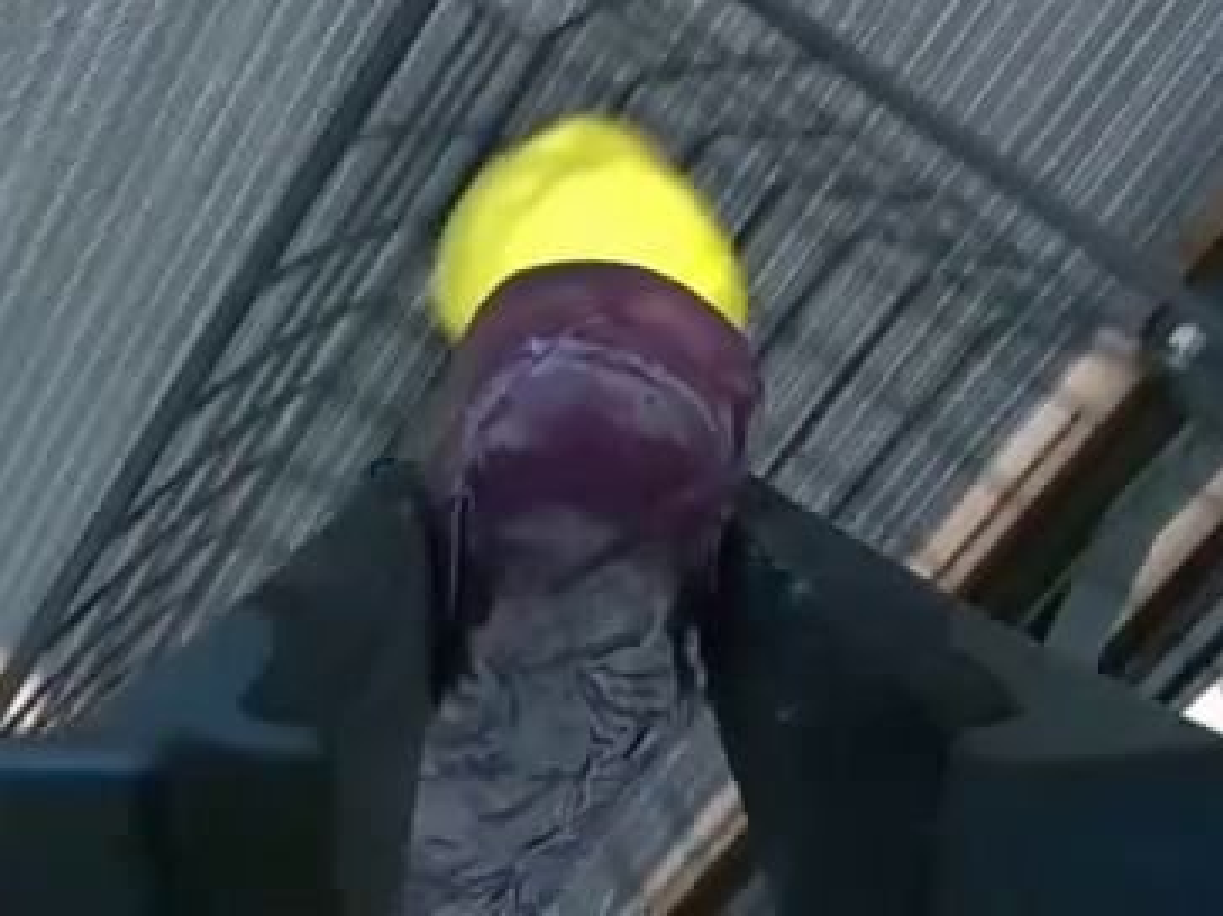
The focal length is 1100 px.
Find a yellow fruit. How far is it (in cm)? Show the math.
Location: (577, 227)
Edges: (441, 233), (717, 217)
Span in pixels = √((717 − 441)² + (233 − 217)²) = 276 px
True span ≈ 6.5 cm
Depth = focal length × true span / span in pixels = 1100 × 6.5 / 276 = 25.9 cm
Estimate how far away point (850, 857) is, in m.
0.073
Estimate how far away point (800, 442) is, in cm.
32.4
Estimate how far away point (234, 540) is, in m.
0.330
